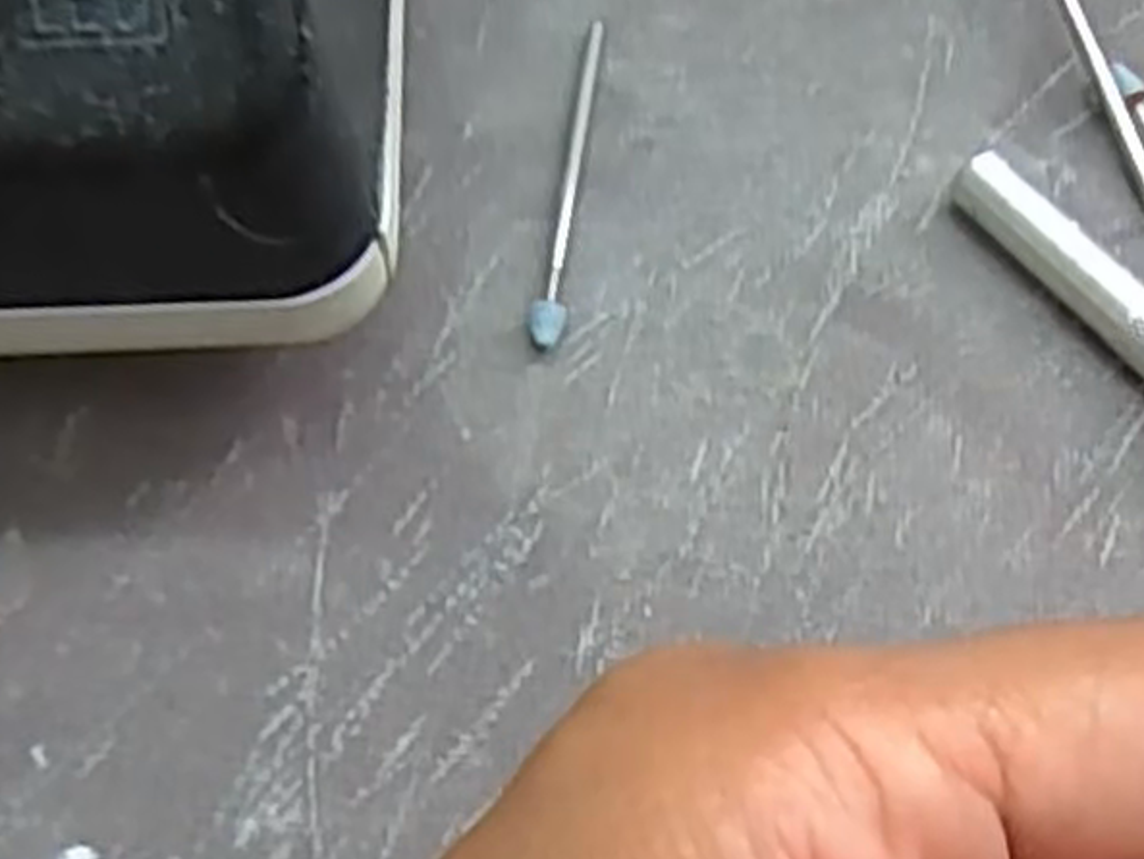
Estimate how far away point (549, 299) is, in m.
0.17
